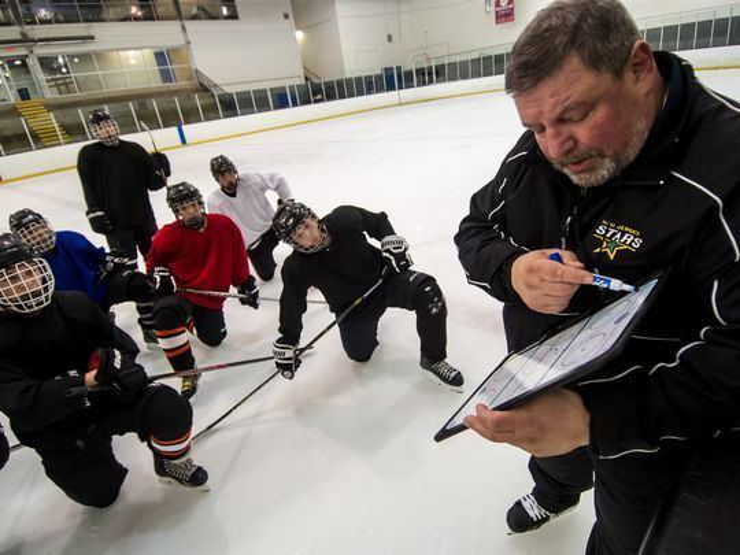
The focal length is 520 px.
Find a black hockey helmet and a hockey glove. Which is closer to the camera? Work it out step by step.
Black hockey helmet: at (295, 225), depth ≈ 249.6 cm
Hockey glove: at (118, 373), depth ≈ 198.5 cm
Comparison: 198.5 < 249.6
Closer to the camera: hockey glove
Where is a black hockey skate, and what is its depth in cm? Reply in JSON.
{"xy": [529, 514], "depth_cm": 174.2}
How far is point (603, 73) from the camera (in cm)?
115.0
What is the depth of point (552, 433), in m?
1.113
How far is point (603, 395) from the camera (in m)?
1.129
